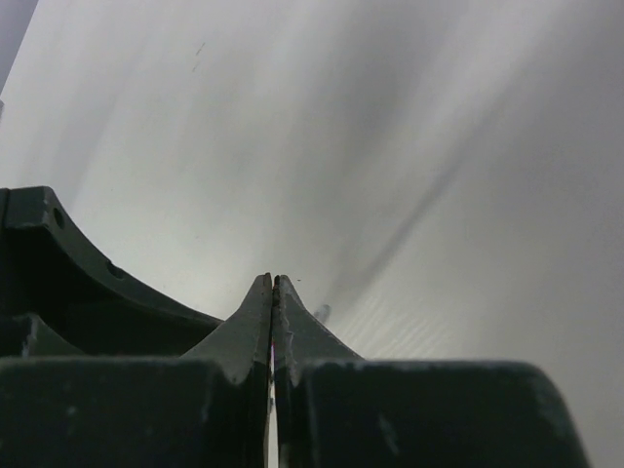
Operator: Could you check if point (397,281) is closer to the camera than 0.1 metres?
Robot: no
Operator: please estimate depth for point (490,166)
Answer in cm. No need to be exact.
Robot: 25 centimetres
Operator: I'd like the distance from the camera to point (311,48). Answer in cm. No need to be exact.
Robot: 32 centimetres
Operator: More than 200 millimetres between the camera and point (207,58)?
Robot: yes
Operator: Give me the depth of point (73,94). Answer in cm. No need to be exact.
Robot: 47 centimetres
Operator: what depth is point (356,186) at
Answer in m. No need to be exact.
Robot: 0.29 metres
